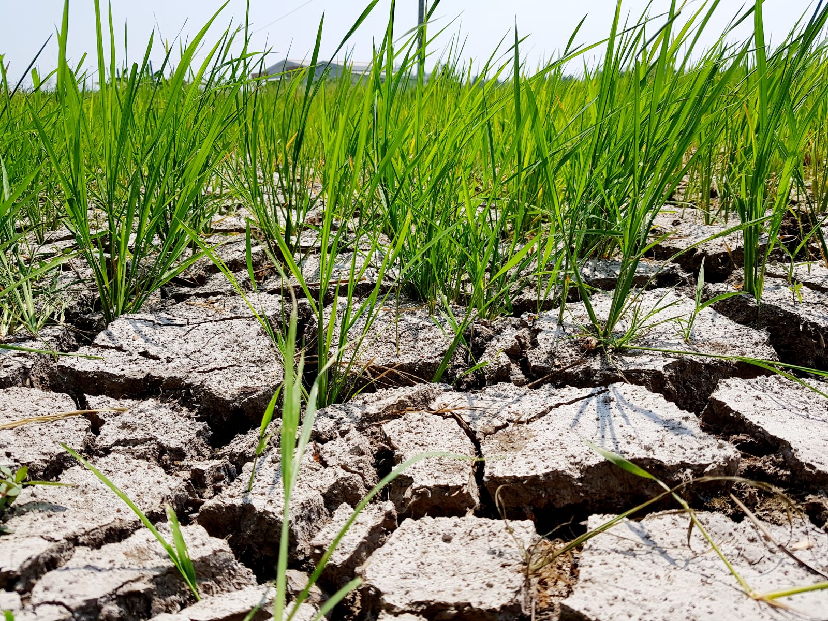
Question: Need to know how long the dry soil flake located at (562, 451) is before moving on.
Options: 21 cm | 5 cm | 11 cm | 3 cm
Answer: 21 cm

